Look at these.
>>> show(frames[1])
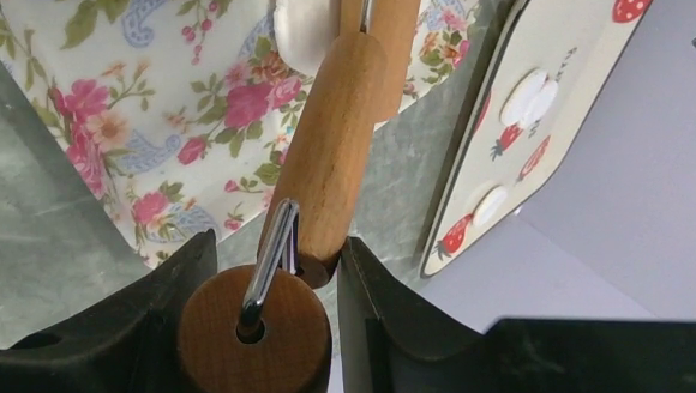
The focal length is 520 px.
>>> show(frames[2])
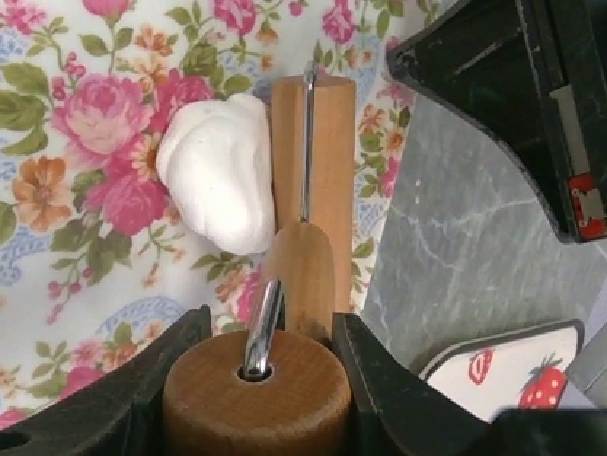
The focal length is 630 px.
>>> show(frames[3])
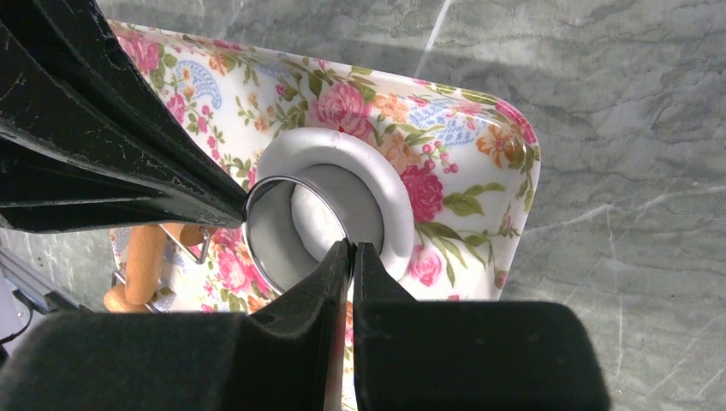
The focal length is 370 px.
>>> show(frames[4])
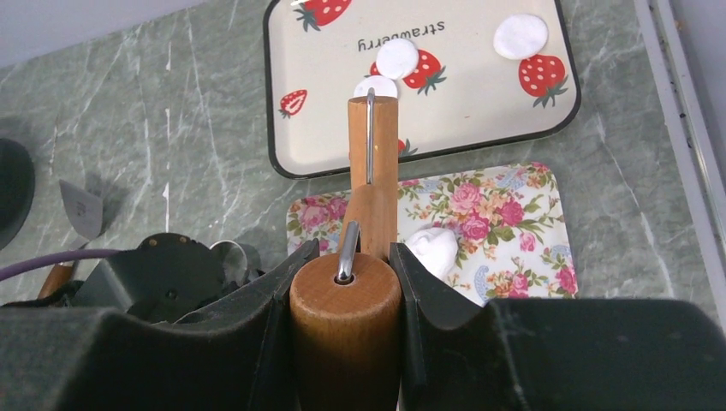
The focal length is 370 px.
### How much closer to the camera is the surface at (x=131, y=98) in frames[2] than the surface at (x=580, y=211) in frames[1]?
52.3 cm.

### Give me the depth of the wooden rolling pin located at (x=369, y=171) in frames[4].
~17.2 cm.

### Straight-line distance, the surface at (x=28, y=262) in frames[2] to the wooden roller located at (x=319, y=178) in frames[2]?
~10.6 cm.

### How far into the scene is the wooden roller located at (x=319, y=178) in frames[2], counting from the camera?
~23.3 cm.

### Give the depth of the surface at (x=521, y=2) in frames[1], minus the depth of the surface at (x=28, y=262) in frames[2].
11.0 cm.

